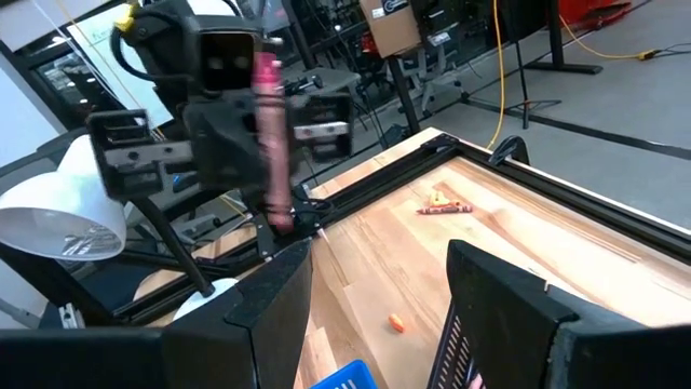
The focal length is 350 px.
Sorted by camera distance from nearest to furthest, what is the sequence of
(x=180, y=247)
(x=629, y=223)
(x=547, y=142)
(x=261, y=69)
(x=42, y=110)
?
(x=261, y=69)
(x=629, y=223)
(x=180, y=247)
(x=547, y=142)
(x=42, y=110)

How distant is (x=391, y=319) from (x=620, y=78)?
2.95 meters

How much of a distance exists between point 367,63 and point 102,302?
130.79 inches

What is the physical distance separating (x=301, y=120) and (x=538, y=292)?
0.24 meters

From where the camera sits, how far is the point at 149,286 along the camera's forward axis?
2.368ft

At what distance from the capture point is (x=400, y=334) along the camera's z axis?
16.06 inches

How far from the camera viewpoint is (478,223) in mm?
513

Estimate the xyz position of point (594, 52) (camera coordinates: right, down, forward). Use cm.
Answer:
(208.6, -122.0, 297.5)

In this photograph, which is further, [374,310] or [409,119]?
[409,119]

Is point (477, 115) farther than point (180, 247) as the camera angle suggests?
Yes

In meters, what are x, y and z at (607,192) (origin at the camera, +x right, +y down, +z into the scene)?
(1.205, -0.006, 1.633)

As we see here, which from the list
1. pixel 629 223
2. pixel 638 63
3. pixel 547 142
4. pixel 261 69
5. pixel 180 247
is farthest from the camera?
pixel 638 63

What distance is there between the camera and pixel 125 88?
281.3 cm

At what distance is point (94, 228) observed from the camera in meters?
0.43

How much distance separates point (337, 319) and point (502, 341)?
0.42 m

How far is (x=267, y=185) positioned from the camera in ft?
0.67

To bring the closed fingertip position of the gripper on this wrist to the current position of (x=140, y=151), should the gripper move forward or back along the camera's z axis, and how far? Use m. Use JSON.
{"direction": "forward", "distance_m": 0.120}

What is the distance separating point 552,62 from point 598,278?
3400mm

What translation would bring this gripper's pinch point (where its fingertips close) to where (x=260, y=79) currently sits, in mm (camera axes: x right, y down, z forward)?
(-55, -74, 60)

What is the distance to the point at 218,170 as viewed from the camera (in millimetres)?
240

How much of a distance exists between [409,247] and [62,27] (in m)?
3.35

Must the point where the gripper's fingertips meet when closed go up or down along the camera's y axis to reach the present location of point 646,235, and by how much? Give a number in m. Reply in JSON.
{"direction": "down", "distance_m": 0.026}

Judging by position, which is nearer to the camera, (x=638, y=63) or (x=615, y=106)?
(x=615, y=106)

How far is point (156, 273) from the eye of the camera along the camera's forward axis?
2.518 ft

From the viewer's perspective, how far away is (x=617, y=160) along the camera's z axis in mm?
1788

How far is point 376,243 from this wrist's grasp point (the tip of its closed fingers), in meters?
0.46

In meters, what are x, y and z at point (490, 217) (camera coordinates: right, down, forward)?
(0.205, 0.035, 0.515)
